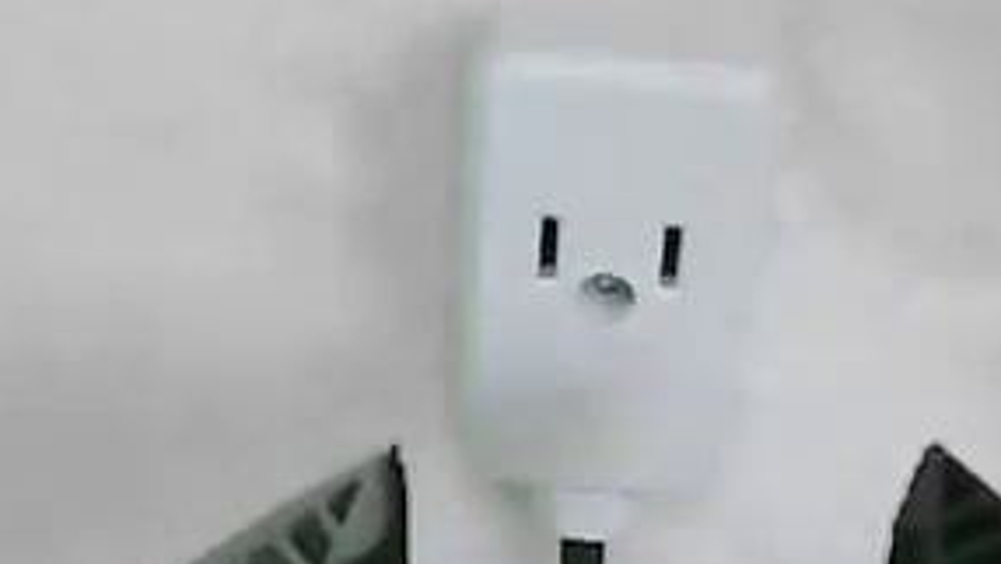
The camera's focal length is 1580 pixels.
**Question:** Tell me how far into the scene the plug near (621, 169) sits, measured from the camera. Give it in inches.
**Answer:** The plug near (621, 169) sits about 6.3 inches away.

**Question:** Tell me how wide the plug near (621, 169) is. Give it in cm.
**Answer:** I'd put it at 3.0 centimeters.

